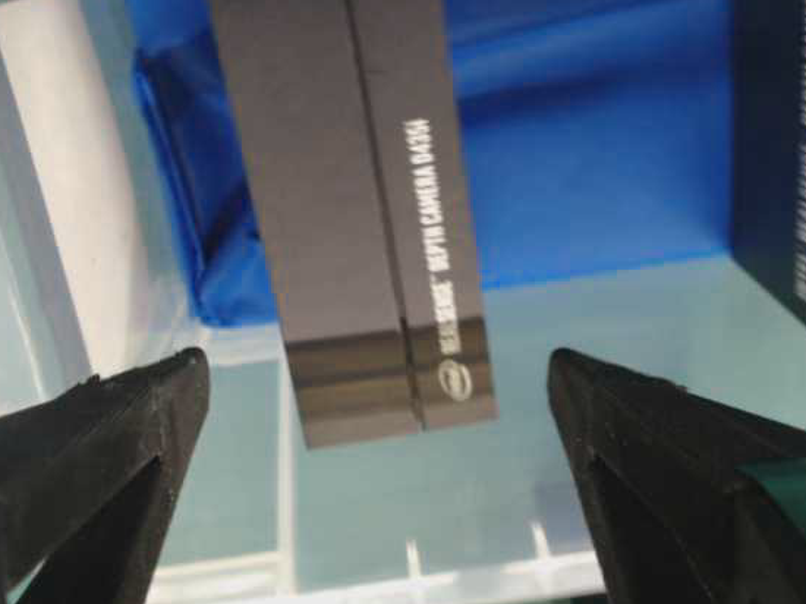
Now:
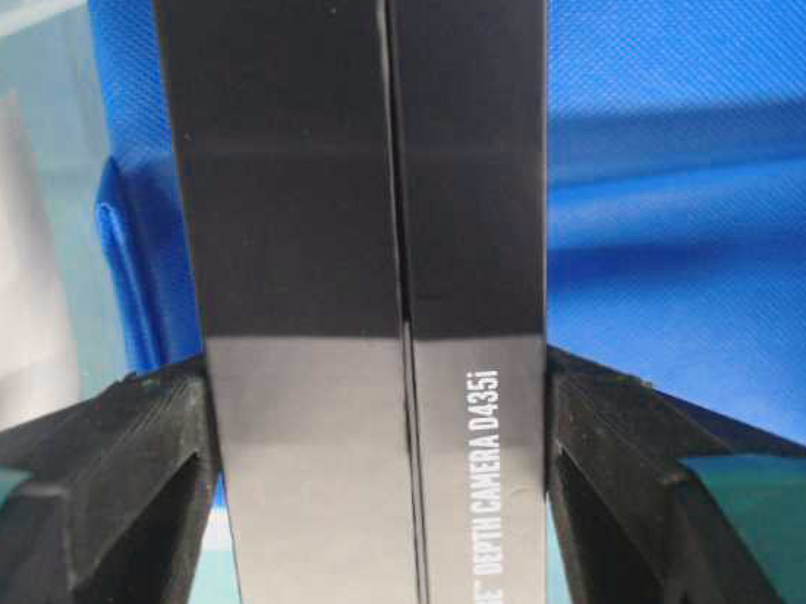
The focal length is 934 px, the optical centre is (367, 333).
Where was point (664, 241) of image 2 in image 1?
[558, 78]
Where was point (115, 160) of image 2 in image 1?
[141, 51]
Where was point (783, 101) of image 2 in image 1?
out of view
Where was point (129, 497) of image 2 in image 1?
on the gripper
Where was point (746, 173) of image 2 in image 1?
[613, 18]
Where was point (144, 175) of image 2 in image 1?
[163, 60]
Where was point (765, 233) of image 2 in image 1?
[635, 65]
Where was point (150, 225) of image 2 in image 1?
[171, 99]
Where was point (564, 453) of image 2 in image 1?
on the gripper
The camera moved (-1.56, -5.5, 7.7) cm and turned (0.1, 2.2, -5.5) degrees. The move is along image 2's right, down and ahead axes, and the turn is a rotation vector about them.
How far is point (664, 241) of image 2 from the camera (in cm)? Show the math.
Match in image 1: (558, 78)
Lens distortion: small
Without the rotation = (558, 78) rotated by (-0.1, -2.2, 5.5) degrees = (544, 99)
Parallax in y = 99 - 241 = -142 px
Pixels from centre = 99 - 333 = -234 px
Depth = (focal length * move down - pixels from centre * move ahead) / parallax = (934 * (-5.5) - (-234) * 7.7) / (-142) = (-5137 - (-1801.8)) / (-142) = -3335.2 / (-142) = 23.5 cm
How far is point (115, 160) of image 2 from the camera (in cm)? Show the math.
Match in image 1: (141, 51)
Lens distortion: small
Without the rotation = (141, 51) rotated by (-0.1, -2.2, 5.5) degrees = (131, 28)
Parallax in y = 28 - 160 = -132 px
Pixels from centre = 28 - 333 = -305 px
Depth = (focal length * move down - pixels from centre * move ahead) / parallax = (934 * (-5.5) - (-305) * 7.7) / (-132) = (-5137 - (-2348.5)) / (-132) = -2788.5 / (-132) = 21.1 cm
